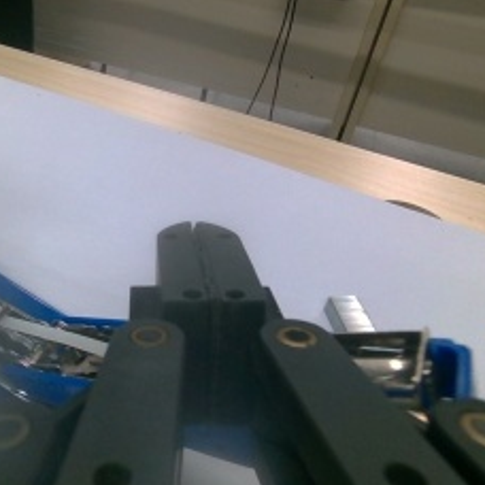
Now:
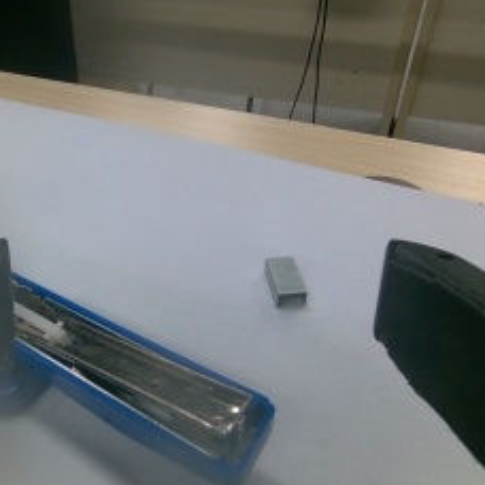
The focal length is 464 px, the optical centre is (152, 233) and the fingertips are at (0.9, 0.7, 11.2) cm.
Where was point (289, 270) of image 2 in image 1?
[357, 312]
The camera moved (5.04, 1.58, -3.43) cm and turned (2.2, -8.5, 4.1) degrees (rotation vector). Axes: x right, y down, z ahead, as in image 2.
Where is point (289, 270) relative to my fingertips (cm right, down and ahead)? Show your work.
In image 1: (357, 312)
Lens distortion: small
Corrected for the turn = (357, 312) rotated by (-2.2, 8.5, -4.1) degrees = (454, 319)
Disparity in x = 454 - 289 = 165 px
Pixels from centre = 454 - 152 = 302 px
Depth = (focal length * move right - pixels from centre * move ahead) / disparity = (464 * 5.04 - 302 * (-3.43)) / 165 = (2338.56 - (-1035.86)) / 165 = 3374.42 / 165 = 20.5 cm
Right of the camera = (x - centre x) * depth / focal length = (289 - 152) * 20.5 / 464 = 6.1 cm
Down from the camera = (y - centre y) * depth / focal length = (270 - 233) * 20.5 / 464 = 1.6 cm
Offset = (right, down, depth) - fingertips = (6.1, 1.6, 20.5) - (0.9, 0.7, 11.2) = (5.2, 0.9, 9.3) cm
Between the fingers? no
